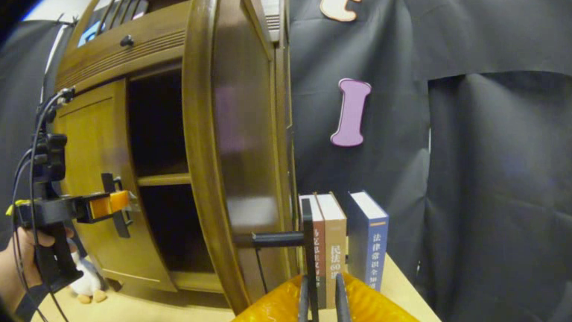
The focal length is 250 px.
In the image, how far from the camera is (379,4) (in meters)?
0.97

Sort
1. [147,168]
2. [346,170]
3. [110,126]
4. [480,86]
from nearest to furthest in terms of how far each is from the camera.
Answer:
[110,126], [147,168], [480,86], [346,170]

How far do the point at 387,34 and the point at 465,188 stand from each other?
0.91m

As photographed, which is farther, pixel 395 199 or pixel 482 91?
pixel 395 199

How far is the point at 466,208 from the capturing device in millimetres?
747

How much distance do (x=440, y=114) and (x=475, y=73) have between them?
1.149 feet

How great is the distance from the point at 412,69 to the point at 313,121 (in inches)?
23.11

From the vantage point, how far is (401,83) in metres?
1.04

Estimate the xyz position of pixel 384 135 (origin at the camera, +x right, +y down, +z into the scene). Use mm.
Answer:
(467, -147, 1097)

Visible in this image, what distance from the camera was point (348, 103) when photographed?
106.6cm

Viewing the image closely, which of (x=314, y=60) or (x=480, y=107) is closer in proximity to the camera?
(x=480, y=107)

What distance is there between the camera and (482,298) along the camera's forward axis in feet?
1.82

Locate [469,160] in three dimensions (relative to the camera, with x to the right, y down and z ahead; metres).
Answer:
(0.672, -0.020, 0.719)

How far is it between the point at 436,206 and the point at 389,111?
0.57 m

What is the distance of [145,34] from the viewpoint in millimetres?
333

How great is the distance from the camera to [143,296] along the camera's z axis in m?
0.51

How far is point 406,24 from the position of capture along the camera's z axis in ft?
3.22

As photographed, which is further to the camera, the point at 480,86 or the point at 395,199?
the point at 395,199

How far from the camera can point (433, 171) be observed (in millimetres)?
1026

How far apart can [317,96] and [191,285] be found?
966mm

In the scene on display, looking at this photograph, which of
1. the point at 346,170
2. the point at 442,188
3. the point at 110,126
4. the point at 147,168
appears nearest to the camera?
the point at 110,126

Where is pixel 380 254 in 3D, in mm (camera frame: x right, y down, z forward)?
(194, 217, 442)

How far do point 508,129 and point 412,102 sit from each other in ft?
1.94
